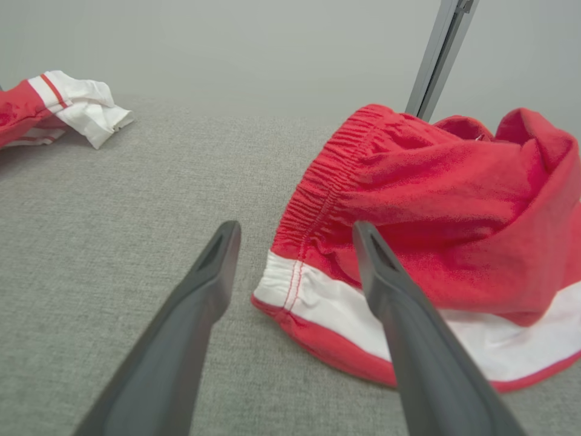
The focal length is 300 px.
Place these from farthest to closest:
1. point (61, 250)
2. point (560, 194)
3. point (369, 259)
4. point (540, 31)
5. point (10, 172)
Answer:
1. point (540, 31)
2. point (10, 172)
3. point (61, 250)
4. point (560, 194)
5. point (369, 259)

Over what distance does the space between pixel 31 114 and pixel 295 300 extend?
0.807ft

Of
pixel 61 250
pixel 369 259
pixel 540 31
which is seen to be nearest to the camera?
pixel 369 259

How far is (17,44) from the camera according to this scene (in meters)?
0.629

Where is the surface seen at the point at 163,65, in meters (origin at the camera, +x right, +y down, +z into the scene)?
(-0.269, -0.323, 0.625)

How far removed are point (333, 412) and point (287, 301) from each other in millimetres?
49

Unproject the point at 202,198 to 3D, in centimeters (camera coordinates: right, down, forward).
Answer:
(-6.2, -1.4, 21.2)

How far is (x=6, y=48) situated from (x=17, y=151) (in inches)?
25.27

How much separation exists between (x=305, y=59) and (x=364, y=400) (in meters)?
0.607

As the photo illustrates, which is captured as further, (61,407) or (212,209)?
(212,209)

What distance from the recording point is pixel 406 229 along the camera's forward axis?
13.0 centimetres

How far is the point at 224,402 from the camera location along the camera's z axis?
0.408 ft

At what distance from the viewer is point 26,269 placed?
164mm

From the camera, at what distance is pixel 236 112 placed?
335 mm

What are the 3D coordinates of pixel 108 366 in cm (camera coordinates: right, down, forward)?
(-7.9, 6.5, 13.2)

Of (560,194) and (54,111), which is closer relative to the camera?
(560,194)

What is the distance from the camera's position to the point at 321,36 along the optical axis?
0.553 m

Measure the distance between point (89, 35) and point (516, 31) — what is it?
0.848m

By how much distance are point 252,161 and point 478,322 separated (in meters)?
0.195

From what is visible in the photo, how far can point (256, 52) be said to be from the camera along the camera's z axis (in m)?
0.587

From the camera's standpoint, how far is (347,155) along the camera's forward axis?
0.415 feet

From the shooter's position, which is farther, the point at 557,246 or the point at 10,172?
the point at 10,172

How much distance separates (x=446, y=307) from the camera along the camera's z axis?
13.2 centimetres
